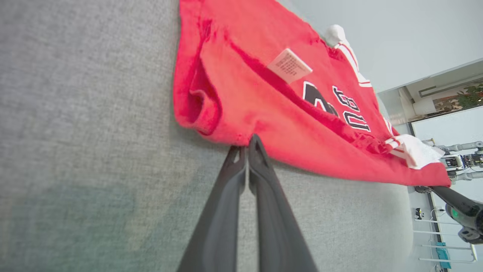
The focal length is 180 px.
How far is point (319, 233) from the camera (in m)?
0.182
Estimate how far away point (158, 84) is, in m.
0.112
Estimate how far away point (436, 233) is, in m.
2.127
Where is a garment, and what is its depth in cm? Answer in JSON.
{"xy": [250, 23], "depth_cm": 18.3}
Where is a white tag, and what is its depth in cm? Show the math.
Location: (287, 65)
Edges: (281, 78), (299, 58)
Apparent span = √((299 − 281)² + (78 − 58)²) = 27 px
Real span ≈ 2.4 cm
Depth = focal length × real span / apparent span = 180 × 2.4 / 27 = 16.0 cm
